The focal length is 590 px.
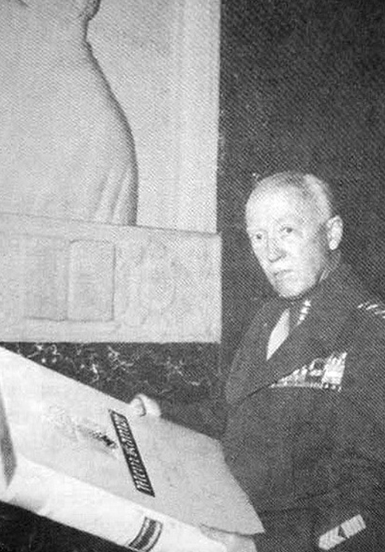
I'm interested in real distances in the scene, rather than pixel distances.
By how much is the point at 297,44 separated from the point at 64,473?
974mm

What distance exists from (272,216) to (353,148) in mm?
266

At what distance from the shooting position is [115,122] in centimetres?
112

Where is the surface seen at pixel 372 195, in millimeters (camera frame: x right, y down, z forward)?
(382, -171, 1255)

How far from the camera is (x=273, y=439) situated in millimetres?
1099

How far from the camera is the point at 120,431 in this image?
0.95 metres

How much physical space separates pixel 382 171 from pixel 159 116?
49 centimetres

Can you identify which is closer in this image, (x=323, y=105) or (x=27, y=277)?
(x=27, y=277)

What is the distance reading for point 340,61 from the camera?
4.20 feet

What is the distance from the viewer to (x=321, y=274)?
1.18 m

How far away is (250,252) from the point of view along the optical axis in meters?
1.18

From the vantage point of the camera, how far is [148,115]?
1143 mm

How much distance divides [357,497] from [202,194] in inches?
24.6

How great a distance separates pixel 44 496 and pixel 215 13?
0.95 m

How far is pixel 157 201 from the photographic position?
116 centimetres

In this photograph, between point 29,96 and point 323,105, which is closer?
point 29,96

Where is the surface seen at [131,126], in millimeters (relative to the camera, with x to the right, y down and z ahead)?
(-117, -287, 1132)

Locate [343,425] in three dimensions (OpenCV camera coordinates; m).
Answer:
(0.27, 0.27, 1.07)

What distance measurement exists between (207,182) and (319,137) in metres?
0.27

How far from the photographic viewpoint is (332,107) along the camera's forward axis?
127cm
